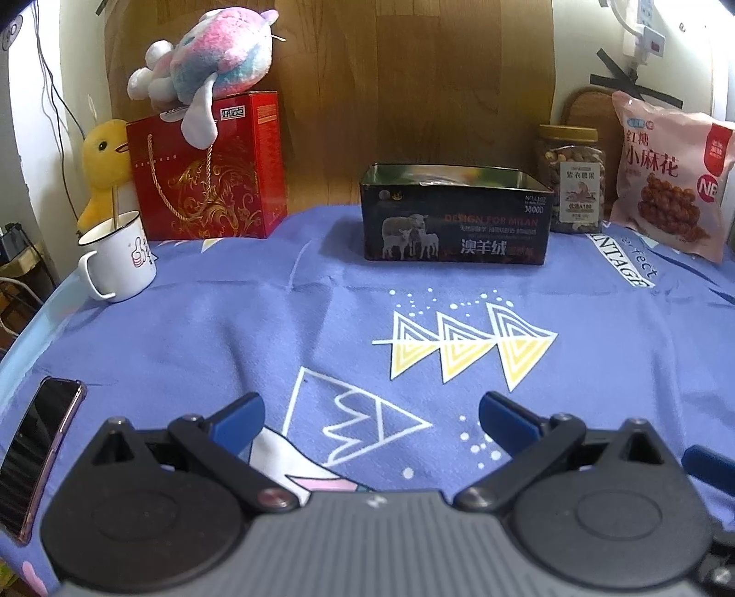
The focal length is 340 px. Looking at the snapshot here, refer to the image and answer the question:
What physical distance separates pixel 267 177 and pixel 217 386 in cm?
29.9

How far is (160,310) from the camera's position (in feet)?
0.982

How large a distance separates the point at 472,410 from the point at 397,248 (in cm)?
20.0

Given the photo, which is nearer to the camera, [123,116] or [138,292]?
[138,292]

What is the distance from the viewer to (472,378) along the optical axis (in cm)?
22.7

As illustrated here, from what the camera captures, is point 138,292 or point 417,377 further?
point 138,292

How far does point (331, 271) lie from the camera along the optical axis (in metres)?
0.331

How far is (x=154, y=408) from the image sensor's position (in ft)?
0.677

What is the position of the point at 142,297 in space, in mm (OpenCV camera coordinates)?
(-266, -21, 321)

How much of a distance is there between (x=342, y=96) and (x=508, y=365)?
42.6 cm

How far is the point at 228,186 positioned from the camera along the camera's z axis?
386 mm

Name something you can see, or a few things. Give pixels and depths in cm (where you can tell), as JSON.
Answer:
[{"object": "open black tin box", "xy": [454, 216], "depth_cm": 32.7}, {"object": "white mug", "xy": [120, 257], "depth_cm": 29.9}, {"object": "phone", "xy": [37, 455]}, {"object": "pink snack bag", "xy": [665, 175]}, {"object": "plush toy", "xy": [212, 69], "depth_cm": 27.8}, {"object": "red gift bag", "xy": [207, 170], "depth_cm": 35.8}]

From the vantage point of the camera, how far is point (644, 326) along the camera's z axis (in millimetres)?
243

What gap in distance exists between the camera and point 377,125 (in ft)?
1.472

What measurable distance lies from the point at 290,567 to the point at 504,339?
0.794ft

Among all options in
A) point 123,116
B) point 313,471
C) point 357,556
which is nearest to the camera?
point 357,556

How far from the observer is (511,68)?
1.209ft

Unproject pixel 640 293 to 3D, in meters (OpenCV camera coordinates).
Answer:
(0.275, -0.024, 0.278)
